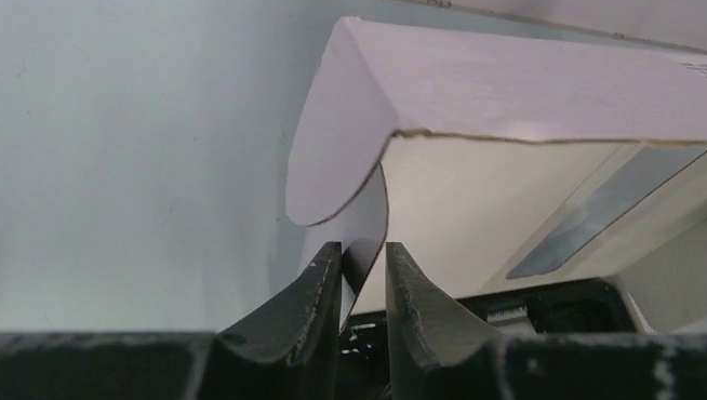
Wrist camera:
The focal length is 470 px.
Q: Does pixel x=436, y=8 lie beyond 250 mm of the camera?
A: yes
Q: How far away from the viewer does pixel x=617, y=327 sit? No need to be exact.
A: Roughly 340 mm.
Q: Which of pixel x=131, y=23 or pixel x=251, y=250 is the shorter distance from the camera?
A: Pixel x=251, y=250, it seems.
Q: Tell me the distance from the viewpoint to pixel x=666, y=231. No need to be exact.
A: 310 mm, roughly.
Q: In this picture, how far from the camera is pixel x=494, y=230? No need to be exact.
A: I'd say 254 mm.
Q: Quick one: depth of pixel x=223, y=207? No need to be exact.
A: Approximately 374 mm.
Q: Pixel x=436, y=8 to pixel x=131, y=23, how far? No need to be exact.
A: Roughly 339 mm.
